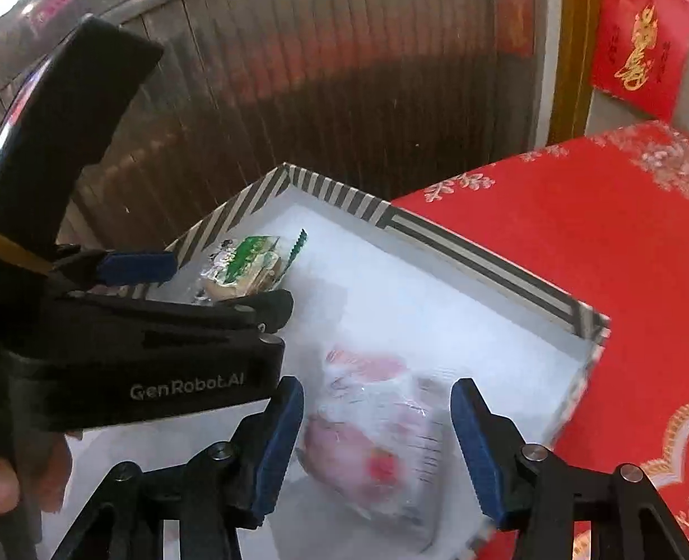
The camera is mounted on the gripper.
The spot at (643, 213) nearer to the lens than the spot at (210, 368)?
no

i need the depth for the spot at (384, 209)
(in centimeters)
18.8

What's the distance to the spot at (365, 415) from the camera position (centimeters)?
12.7

Can you measure the spot at (643, 213) to the spot at (136, 105) (centimeters)?
49.2

Which lies at the greater depth: the spot at (441, 559) or the spot at (136, 105)?
spot at (136, 105)

What's the depth to the spot at (206, 54) (centimeters)?
28.8

